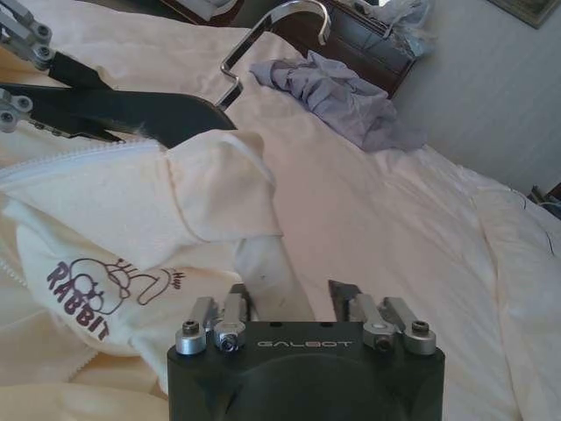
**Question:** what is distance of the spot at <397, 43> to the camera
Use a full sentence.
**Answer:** Along the camera's viewing axis, the spot at <397, 43> is 252.0 cm out.

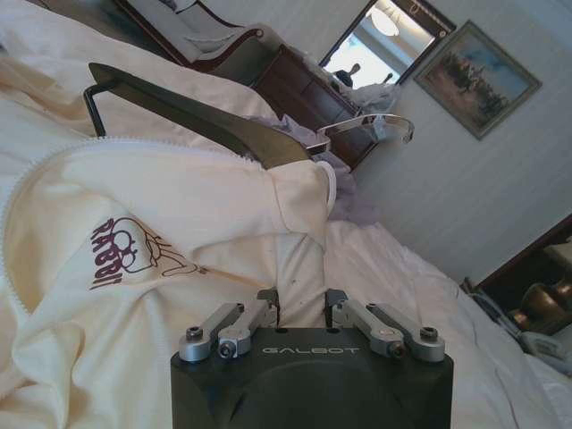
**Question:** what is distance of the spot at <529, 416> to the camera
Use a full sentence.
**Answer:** Along the camera's viewing axis, the spot at <529, 416> is 69.0 cm out.

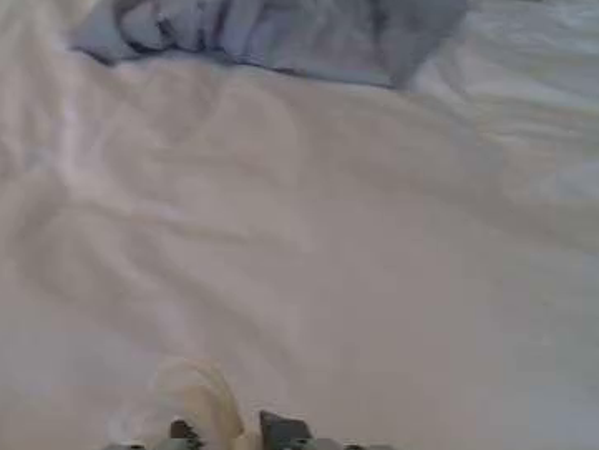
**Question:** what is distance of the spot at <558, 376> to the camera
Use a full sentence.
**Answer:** Along the camera's viewing axis, the spot at <558, 376> is 37.8 cm out.

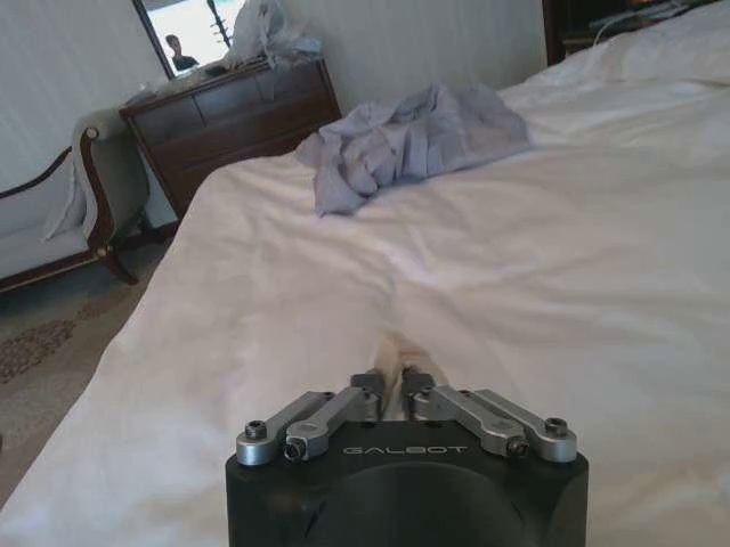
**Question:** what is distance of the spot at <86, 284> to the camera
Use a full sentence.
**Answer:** Along the camera's viewing axis, the spot at <86, 284> is 282.1 cm out.

